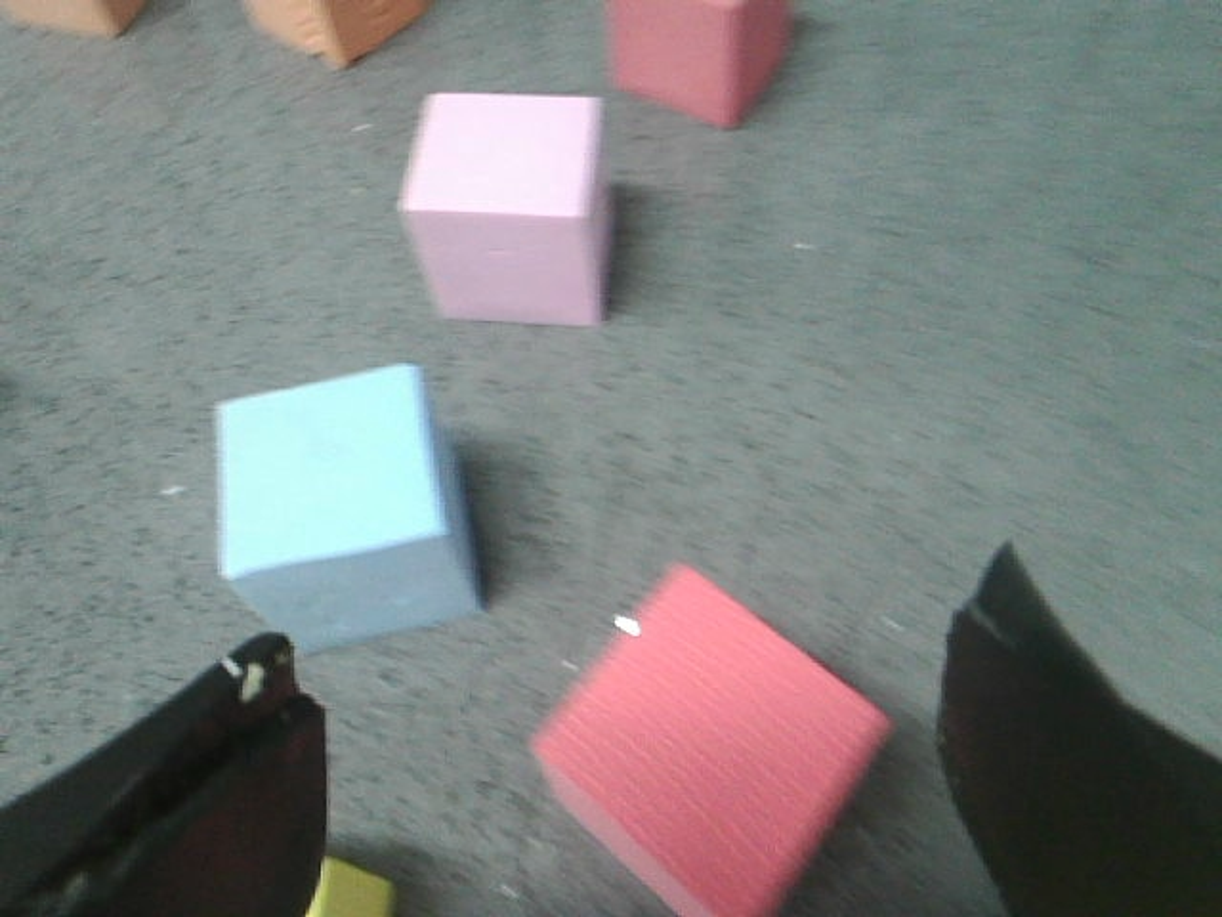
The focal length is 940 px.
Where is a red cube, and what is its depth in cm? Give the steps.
Position in the image: (701, 58)
Opposite edges: (611, 63), (778, 63)
Span in pixels = 778 − 611 = 167 px
True span ≈ 7.6 cm
Depth = focal length × true span ÷ span in pixels = 940 × 7.6 ÷ 167 = 42.8 cm
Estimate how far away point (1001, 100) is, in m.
0.427
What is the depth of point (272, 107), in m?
0.443
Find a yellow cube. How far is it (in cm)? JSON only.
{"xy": [358, 887], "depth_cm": 23.2}
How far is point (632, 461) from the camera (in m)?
0.334
